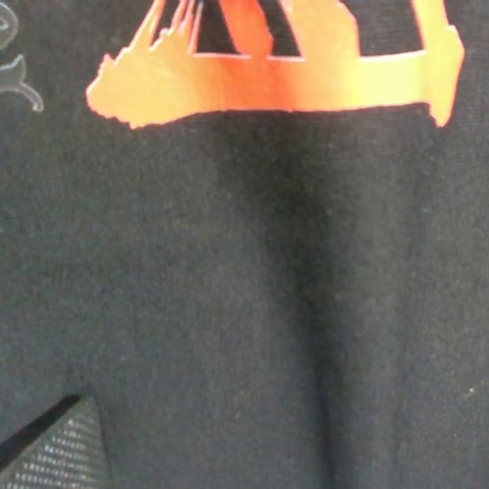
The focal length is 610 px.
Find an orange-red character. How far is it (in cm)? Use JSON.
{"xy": [276, 71], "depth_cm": 9.8}
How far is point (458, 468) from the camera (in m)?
0.139
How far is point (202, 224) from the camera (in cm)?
10.8
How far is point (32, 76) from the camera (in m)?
0.095
